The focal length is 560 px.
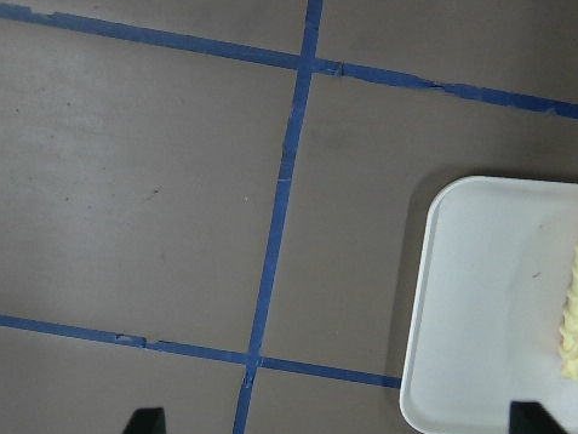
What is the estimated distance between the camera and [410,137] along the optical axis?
15.85 inches

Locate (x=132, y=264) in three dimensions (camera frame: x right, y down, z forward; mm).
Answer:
(-121, 37, 437)

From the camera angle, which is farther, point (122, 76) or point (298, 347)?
point (298, 347)

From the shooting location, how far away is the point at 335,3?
0.376m

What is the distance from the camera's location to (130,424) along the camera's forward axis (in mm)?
135

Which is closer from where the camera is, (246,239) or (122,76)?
(122,76)

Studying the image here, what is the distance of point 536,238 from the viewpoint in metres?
0.423

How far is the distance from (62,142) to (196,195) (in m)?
0.103

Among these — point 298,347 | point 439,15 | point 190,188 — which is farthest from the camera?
point 298,347

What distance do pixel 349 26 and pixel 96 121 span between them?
0.190 meters

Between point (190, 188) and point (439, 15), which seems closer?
point (439, 15)

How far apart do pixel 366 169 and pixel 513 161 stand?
0.347ft

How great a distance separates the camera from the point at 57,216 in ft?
1.396

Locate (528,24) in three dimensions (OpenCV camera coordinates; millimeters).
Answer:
(162, -130, 378)

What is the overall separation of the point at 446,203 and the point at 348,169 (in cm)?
7.7

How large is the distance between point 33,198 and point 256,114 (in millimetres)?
179

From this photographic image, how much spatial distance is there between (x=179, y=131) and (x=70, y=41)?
9.4 cm

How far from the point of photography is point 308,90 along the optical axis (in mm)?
394

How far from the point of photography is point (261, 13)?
1.243 ft

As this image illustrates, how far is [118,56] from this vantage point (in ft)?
1.274

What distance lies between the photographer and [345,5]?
0.376m

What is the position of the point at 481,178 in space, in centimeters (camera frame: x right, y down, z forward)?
(13.9, -2.7, 40.5)

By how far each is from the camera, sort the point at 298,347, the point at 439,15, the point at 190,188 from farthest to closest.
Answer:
the point at 298,347 > the point at 190,188 > the point at 439,15
